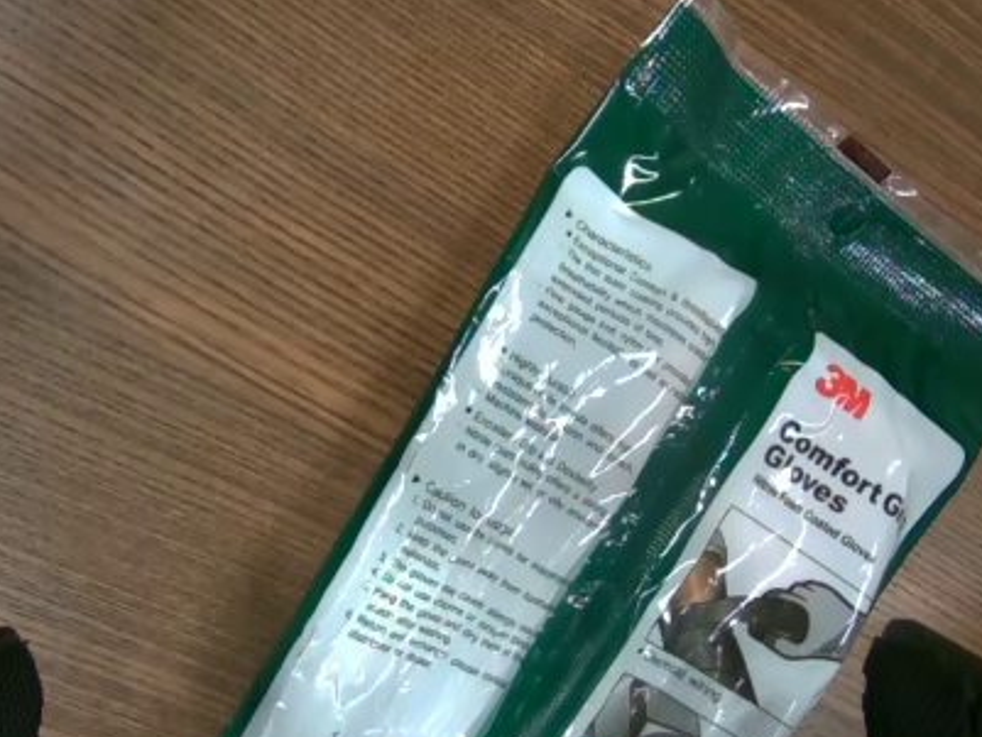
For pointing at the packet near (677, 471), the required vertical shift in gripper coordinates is down.
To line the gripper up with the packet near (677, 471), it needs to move 5.3 centimeters to the right.
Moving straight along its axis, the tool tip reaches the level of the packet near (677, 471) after 8.9 centimeters.
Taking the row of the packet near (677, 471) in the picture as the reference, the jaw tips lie below it.
